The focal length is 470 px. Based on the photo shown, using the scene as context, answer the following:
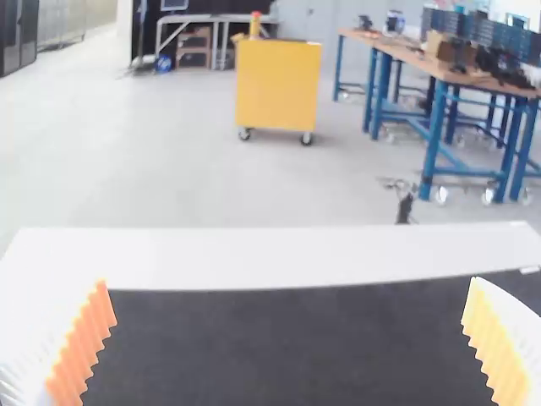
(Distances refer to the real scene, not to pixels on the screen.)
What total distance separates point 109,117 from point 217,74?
2366 millimetres

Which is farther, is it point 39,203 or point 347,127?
point 347,127

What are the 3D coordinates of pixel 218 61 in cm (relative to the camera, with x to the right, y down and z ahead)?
(-102.9, -211.0, 621.2)

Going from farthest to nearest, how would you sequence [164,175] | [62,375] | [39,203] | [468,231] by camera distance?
1. [164,175]
2. [39,203]
3. [468,231]
4. [62,375]

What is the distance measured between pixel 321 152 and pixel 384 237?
266.4 cm

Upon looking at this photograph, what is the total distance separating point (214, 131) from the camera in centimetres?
387.2

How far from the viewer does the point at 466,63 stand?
9.164 ft

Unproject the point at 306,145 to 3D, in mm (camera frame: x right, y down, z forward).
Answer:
(119, -537, 3765)

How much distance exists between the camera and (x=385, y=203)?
2.897 meters

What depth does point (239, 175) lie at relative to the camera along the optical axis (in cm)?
308.5

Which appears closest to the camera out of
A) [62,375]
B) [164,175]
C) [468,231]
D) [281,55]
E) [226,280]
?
[62,375]

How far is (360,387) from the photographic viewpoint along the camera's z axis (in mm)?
634

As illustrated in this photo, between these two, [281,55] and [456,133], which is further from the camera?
[456,133]

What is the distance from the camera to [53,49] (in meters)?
6.407

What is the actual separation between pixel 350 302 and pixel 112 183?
7.665ft

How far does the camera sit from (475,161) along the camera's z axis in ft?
12.567

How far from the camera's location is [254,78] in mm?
3595

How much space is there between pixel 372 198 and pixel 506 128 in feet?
6.863

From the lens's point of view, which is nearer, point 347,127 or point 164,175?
point 164,175

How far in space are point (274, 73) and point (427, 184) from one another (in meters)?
1.497

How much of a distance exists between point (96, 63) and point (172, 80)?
66.35 inches

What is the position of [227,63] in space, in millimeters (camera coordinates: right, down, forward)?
(-896, -2080, 6218)

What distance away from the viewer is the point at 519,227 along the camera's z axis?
1.154m
